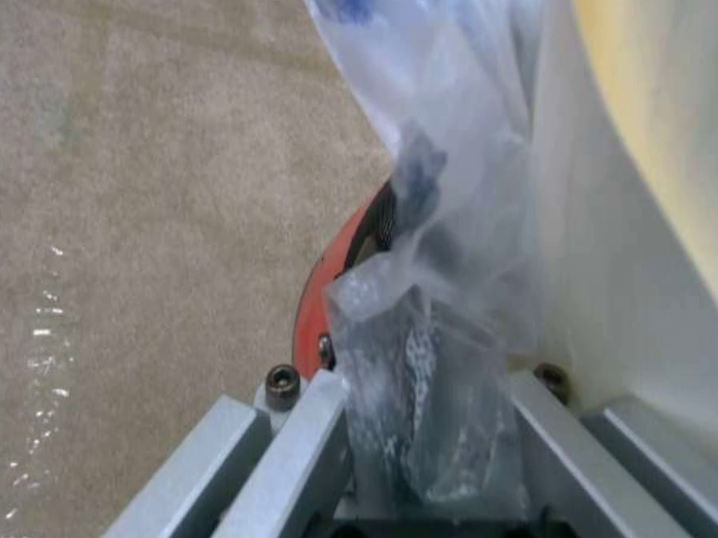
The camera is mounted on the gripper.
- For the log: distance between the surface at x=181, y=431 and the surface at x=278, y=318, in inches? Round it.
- ~6 inches
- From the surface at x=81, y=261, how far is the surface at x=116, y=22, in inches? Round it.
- ~14 inches
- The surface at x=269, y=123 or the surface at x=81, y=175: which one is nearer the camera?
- the surface at x=81, y=175
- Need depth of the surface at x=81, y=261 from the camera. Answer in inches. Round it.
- ~19 inches
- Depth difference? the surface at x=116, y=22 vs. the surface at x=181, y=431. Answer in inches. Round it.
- ~9 inches
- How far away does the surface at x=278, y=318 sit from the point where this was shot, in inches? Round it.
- ~21 inches
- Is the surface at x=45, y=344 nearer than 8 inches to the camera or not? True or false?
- false
